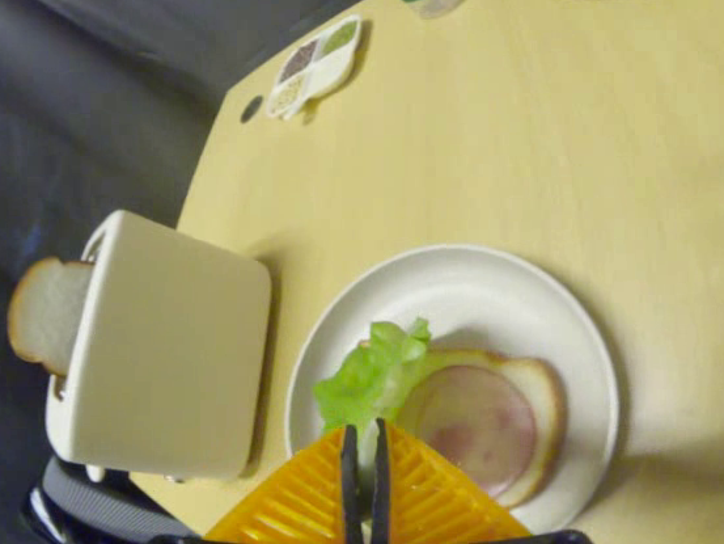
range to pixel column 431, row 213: 298 mm
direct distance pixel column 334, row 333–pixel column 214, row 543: 216 mm
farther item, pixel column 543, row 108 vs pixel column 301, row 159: Pixel column 301, row 159
